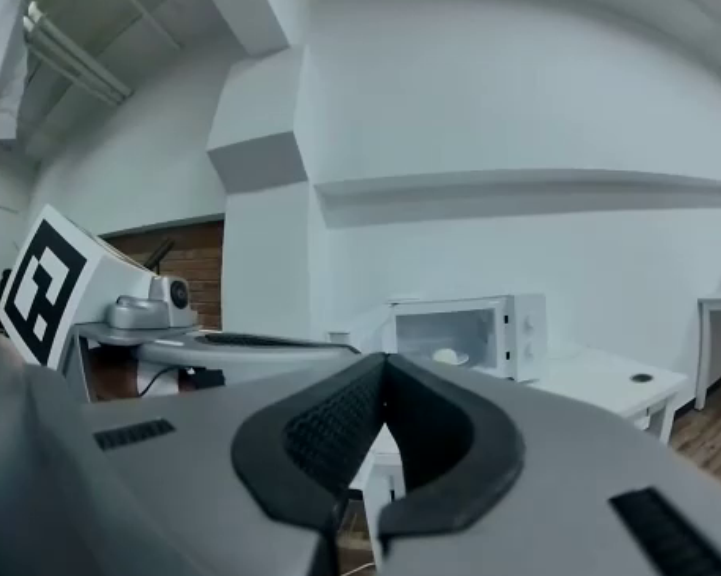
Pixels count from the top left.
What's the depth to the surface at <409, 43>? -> 78.5 centimeters.
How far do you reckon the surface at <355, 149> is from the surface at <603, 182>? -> 123.3 centimeters.
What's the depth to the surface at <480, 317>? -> 74.2 centimeters.
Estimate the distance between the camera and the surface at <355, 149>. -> 85.0 centimeters.
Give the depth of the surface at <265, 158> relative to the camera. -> 80.4 centimeters.
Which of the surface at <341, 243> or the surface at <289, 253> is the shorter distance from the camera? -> The surface at <289, 253>.
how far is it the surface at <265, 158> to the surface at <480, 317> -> 97.0 centimeters.
